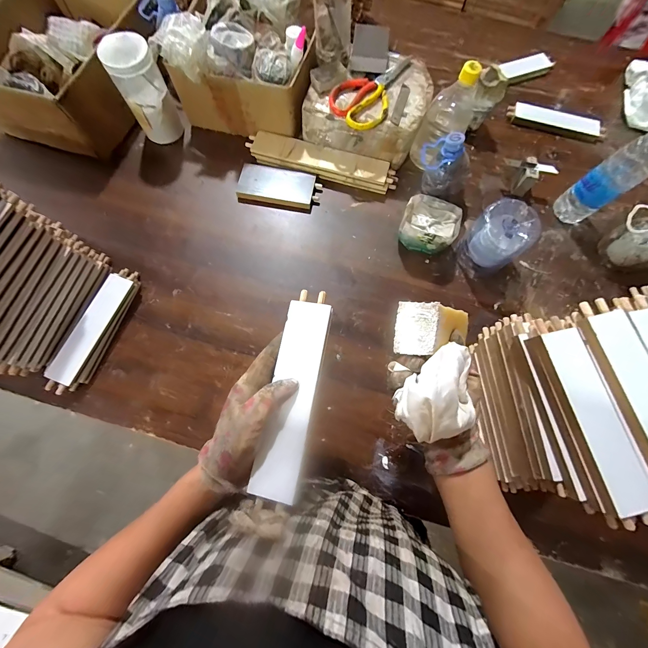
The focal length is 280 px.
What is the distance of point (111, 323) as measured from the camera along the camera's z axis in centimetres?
48.3

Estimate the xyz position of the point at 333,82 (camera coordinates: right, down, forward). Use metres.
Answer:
(0.018, -0.445, 0.518)

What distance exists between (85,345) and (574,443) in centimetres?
68.8

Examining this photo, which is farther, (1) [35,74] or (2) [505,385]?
(1) [35,74]

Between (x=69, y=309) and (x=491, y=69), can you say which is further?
(x=491, y=69)

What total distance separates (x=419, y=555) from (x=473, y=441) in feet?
0.389

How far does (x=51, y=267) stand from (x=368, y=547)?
0.558 metres

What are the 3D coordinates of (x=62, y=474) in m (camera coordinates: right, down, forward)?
(-1.053, 0.607, 1.132)

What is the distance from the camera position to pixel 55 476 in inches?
44.48

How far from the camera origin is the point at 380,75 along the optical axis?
53.0 centimetres

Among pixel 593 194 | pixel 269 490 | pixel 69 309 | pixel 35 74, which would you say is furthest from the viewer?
pixel 35 74

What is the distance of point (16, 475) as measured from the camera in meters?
1.162

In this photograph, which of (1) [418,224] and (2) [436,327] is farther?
(1) [418,224]

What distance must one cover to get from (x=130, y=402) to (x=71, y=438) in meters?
1.043

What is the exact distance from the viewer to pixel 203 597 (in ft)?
0.583

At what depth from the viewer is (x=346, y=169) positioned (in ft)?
1.873

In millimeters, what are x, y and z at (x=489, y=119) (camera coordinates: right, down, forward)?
(381, -471, 648)

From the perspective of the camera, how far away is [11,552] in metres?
1.005

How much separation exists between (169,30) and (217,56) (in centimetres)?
7.8

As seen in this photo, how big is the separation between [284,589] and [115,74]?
756 millimetres

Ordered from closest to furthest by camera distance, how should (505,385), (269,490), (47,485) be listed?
(269,490) < (505,385) < (47,485)

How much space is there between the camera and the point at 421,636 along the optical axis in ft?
0.561

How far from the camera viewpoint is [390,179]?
0.574 m
